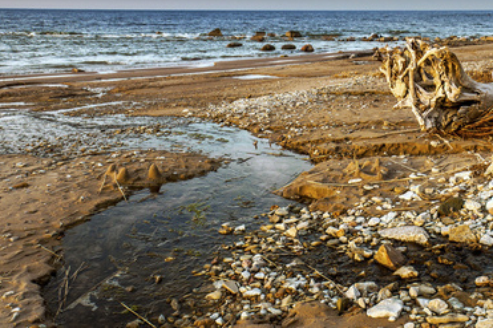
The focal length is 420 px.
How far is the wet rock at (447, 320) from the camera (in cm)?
308.8
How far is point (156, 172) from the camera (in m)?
6.609
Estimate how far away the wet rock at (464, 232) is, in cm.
442.6
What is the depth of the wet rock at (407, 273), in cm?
389.3
